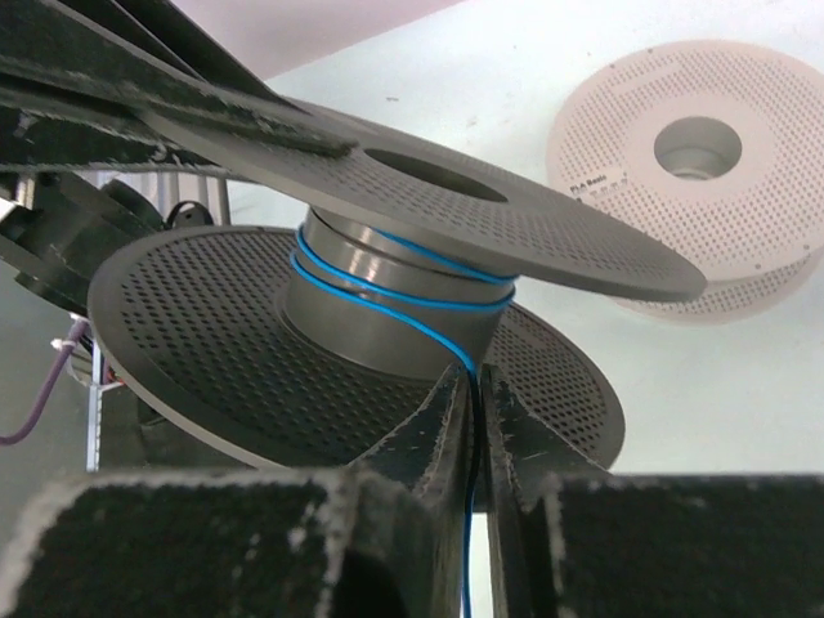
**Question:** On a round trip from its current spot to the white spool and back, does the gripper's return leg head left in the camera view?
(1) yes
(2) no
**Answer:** 1

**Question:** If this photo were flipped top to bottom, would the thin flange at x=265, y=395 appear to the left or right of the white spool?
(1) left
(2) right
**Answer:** 1

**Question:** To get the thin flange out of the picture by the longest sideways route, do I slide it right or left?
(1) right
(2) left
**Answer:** 1

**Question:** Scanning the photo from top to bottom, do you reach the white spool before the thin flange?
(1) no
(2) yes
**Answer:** 2

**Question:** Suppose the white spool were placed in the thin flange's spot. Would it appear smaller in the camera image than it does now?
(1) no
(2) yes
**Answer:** 1

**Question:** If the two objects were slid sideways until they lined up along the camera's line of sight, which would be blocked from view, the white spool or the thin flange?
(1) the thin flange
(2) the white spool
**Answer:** 2

